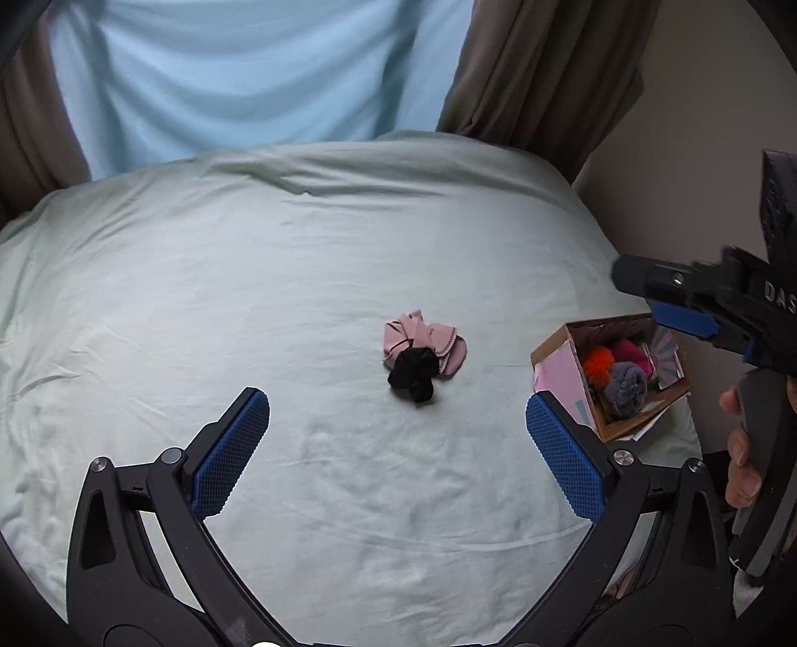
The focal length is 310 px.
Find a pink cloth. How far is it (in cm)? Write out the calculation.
Location: (408, 331)
Edge pixels: (384, 336), (466, 348)
Span in pixels = sqrt((466 - 384)^2 + (348 - 336)^2) = 83 px
Actual span: about 11.1 cm
Depth = focal length * actual span / span in pixels = 310 * 11.1 / 83 = 41.5 cm
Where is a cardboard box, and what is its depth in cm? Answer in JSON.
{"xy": [563, 376], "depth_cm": 35.8}
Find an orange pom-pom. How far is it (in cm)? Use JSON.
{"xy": [598, 362], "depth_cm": 37.4}
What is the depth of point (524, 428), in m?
0.362
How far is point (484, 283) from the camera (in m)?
0.480
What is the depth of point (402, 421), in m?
0.340
